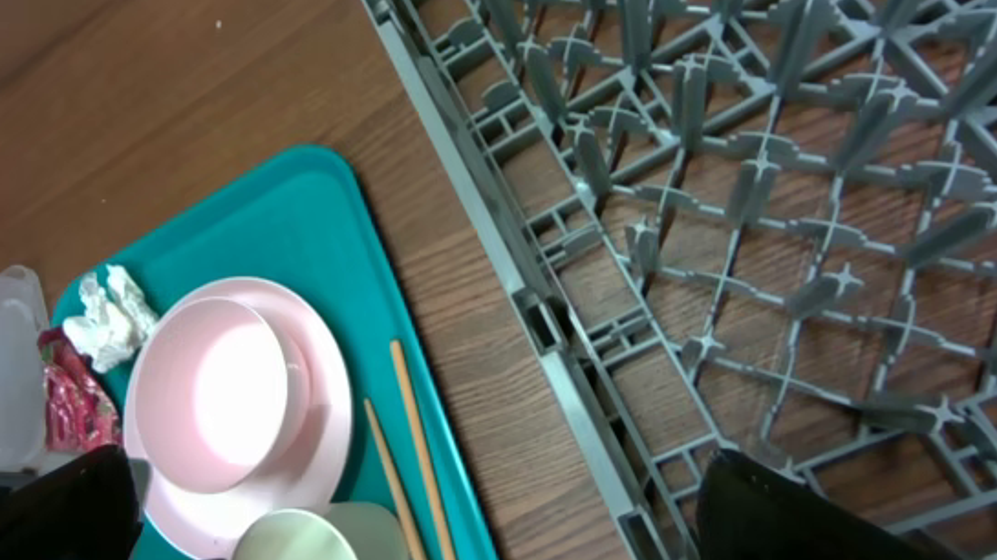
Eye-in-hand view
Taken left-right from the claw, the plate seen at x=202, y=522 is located 5.6in to the left.
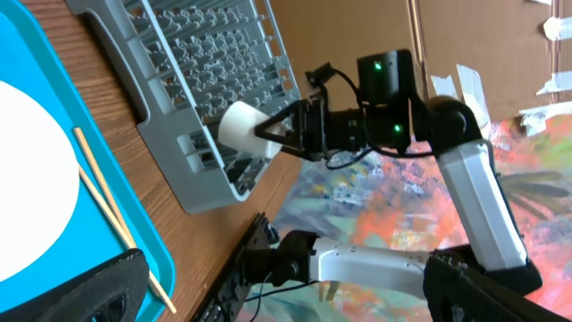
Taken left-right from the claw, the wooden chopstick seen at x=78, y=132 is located 9.6in to the left.
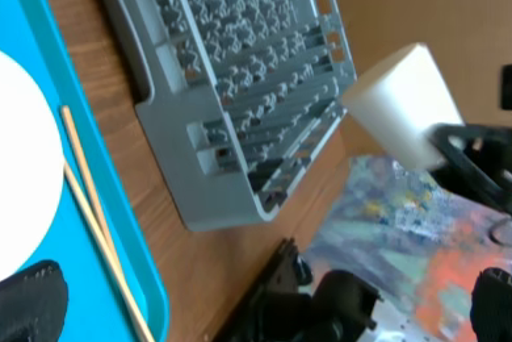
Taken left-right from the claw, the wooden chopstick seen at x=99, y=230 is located 6.1in to the left.
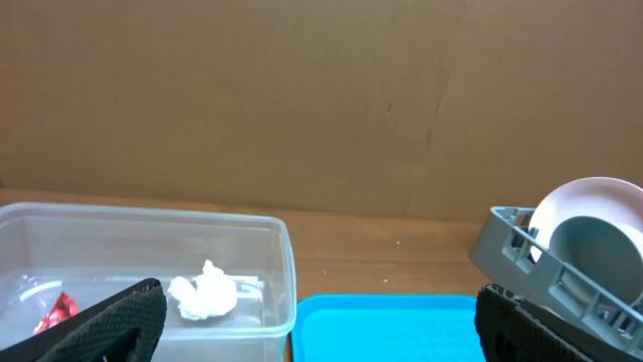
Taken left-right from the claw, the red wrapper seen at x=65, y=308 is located 10.4in to the left.
